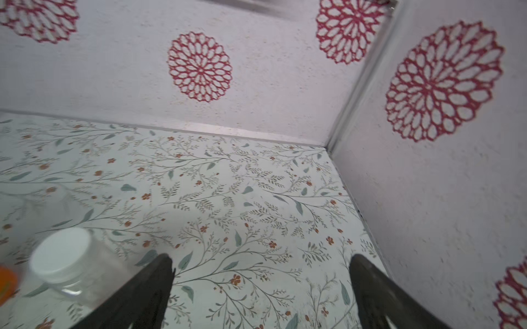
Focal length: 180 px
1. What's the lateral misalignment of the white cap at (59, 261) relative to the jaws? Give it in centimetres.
18.2 cm to the left
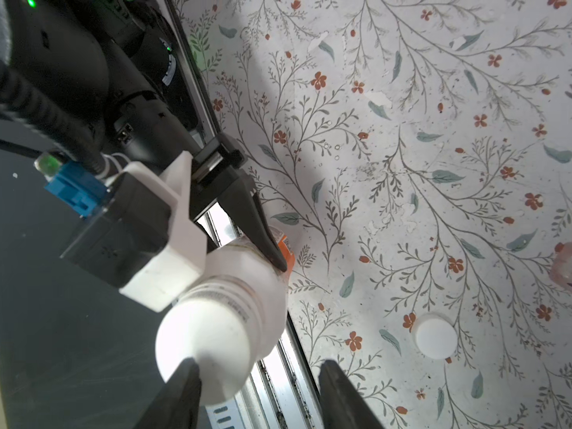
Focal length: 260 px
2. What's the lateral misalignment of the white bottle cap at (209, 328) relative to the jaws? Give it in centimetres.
2.1 cm to the left
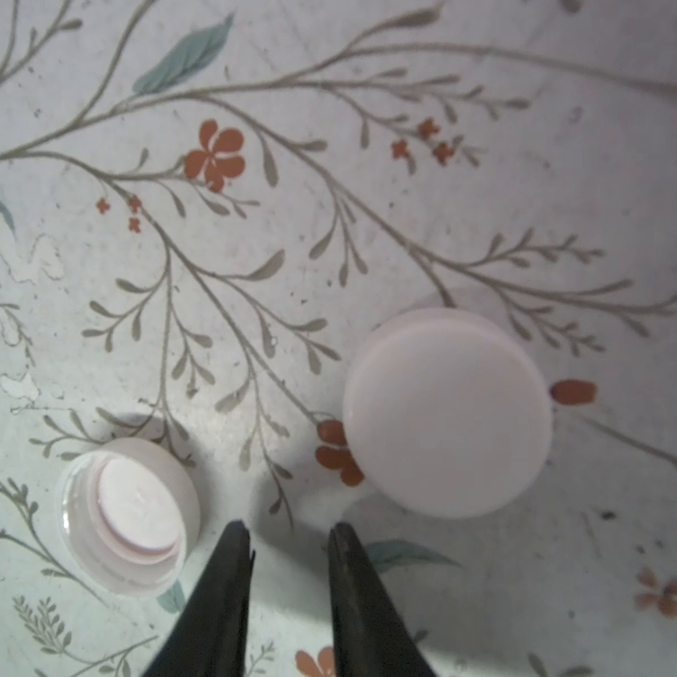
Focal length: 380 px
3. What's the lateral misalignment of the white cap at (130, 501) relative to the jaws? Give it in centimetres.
4.8 cm to the left
